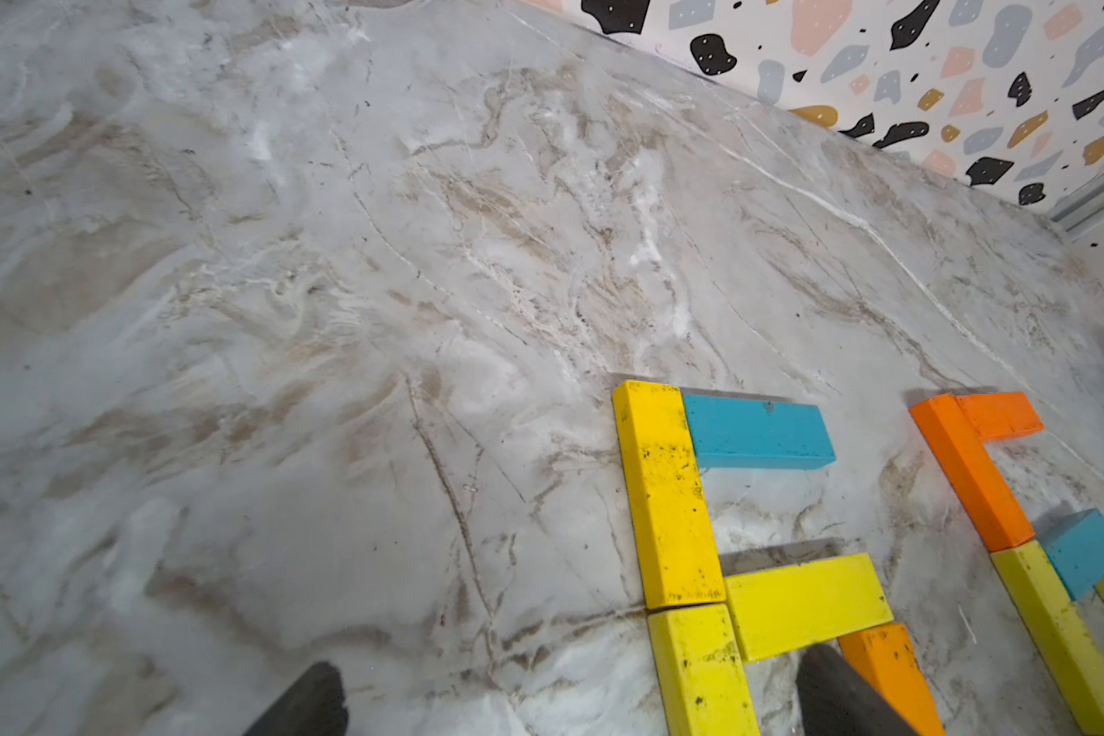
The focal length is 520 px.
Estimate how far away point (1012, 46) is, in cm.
48.4
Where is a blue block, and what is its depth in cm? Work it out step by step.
Position in the image: (744, 432)
Endpoints: (758, 467), (759, 400)
Span in pixels = sqrt((759 - 758)^2 + (467 - 400)^2) = 67 px
Real span ≈ 3.1 cm
Distance from the camera = focal length * real span / span in pixels = 520 * 3.1 / 67 = 24.1 cm
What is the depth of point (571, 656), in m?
0.19
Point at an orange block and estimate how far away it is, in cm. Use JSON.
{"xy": [998, 516], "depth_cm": 30.3}
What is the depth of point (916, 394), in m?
0.35
